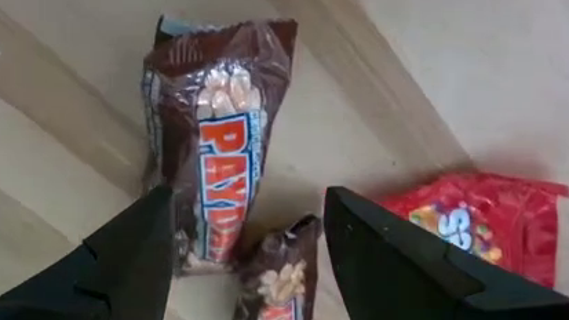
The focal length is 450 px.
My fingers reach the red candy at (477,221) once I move 7.9cm right, 2.7cm down and 3.9cm forward.
